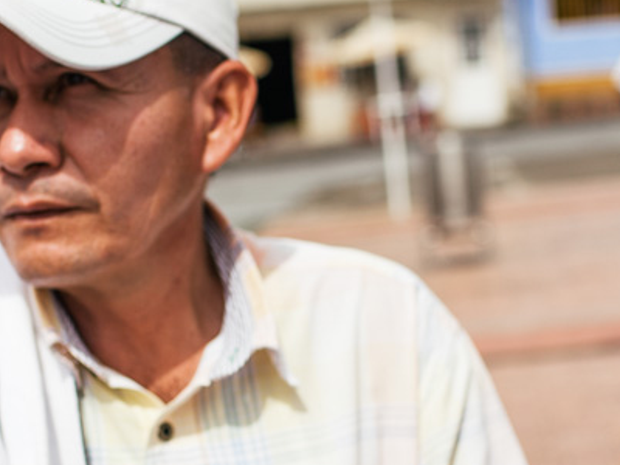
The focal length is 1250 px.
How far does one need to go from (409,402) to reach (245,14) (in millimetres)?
31402

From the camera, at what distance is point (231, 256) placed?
1.93 meters

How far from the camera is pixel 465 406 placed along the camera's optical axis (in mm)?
1795

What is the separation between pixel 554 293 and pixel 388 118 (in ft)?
27.0

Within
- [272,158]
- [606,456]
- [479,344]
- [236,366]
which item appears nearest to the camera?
[236,366]

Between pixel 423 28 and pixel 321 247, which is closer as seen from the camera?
pixel 321 247

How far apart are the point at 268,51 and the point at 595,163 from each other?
50.4ft

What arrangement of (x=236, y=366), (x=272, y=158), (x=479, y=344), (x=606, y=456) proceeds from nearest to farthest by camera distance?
(x=236, y=366)
(x=606, y=456)
(x=479, y=344)
(x=272, y=158)

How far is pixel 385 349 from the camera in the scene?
1.80 meters

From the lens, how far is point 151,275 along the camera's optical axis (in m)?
1.82

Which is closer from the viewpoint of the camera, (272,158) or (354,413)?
(354,413)

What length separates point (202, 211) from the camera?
1.97 metres

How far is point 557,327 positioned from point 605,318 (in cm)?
48

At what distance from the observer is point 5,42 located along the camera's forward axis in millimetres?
1760

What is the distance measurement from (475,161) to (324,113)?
2126cm

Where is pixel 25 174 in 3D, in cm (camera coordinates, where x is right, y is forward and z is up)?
(-39, 172, 8)

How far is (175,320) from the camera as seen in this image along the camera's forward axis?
6.10 feet

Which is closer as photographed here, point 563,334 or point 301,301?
point 301,301

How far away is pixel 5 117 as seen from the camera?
5.81 ft

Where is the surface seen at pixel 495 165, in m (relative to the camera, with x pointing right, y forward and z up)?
(3.23, 22.11, 1.16)

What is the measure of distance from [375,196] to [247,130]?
1769cm

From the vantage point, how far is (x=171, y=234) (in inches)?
72.8

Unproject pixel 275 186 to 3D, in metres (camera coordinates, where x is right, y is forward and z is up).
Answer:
(-0.61, 22.05, 0.79)
